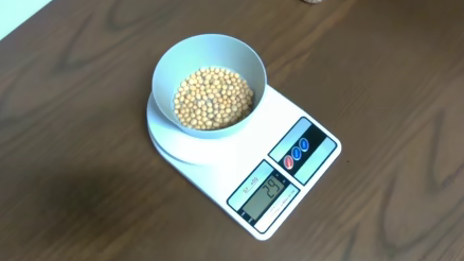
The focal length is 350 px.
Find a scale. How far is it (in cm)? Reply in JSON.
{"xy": [255, 169], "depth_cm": 39.6}
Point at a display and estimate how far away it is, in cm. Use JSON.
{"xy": [270, 189], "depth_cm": 39.2}
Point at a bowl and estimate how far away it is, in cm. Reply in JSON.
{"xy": [207, 51], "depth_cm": 39.7}
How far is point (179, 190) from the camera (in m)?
0.412
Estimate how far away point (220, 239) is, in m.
0.393
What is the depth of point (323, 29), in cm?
48.7
